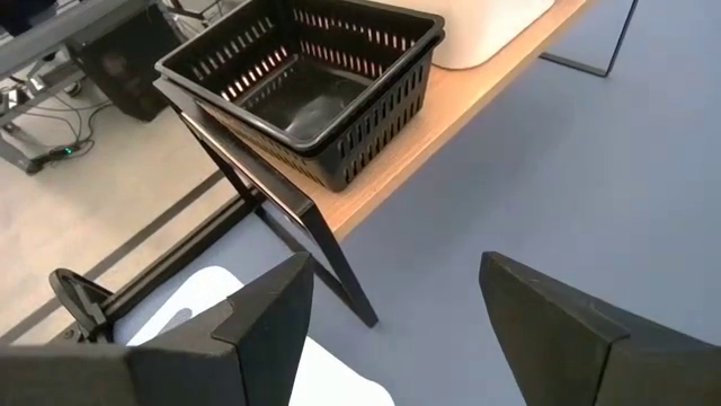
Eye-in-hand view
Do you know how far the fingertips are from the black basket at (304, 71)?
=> It's 22.8 centimetres.
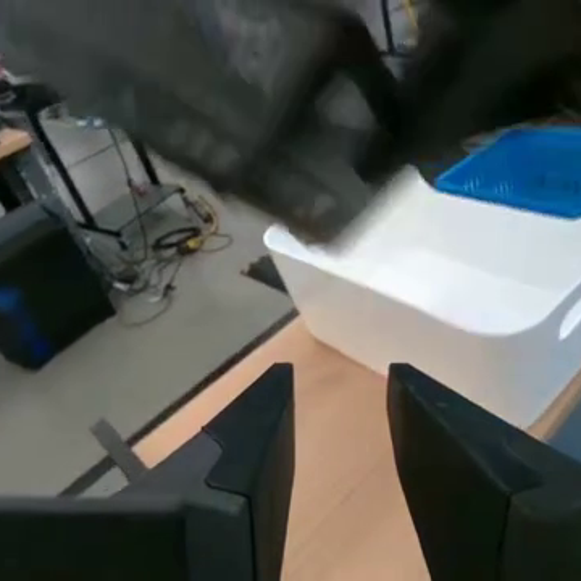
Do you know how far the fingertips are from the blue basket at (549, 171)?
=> It's 40.5 centimetres.
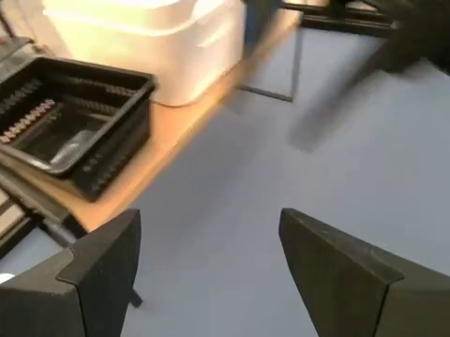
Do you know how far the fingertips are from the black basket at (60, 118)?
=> It's 26.6 centimetres.
